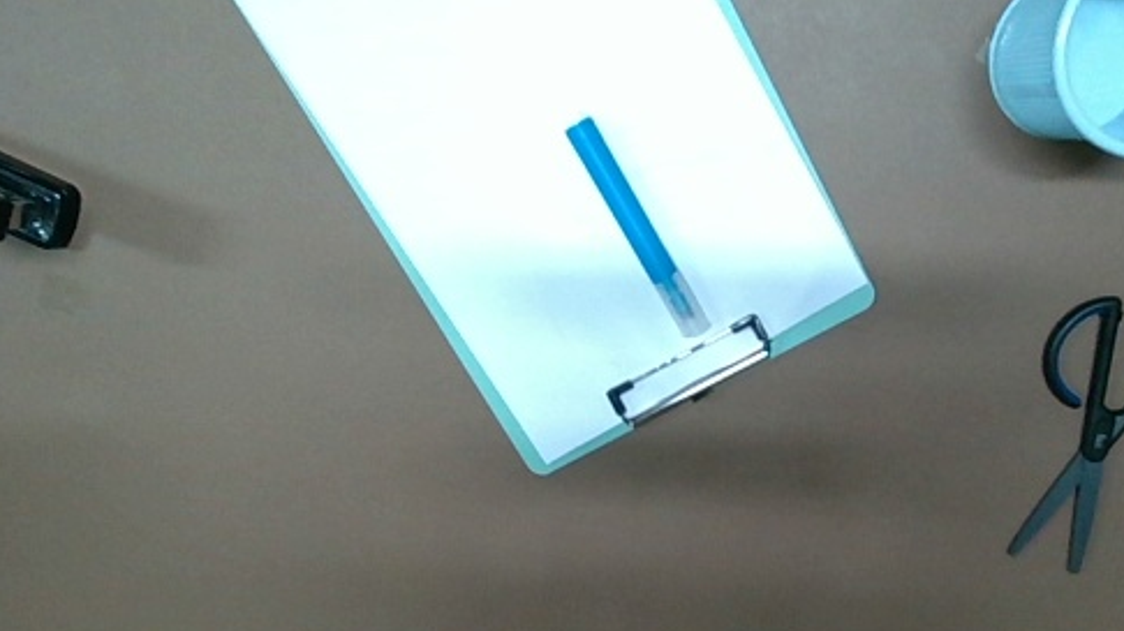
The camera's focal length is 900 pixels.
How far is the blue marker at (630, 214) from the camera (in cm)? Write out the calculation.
Real size ≈ 12.7 cm
Opposite edges: (578, 125), (699, 333)
Size in pixels = sqrt((699 - 578)^2 + (333 - 125)^2) = 241 px
Depth = focal length * real size / size in pixels = 900 * 12.7 / 241 = 47.4 cm
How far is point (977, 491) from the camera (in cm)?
52.1
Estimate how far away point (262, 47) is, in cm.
46.8
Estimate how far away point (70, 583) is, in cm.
56.8
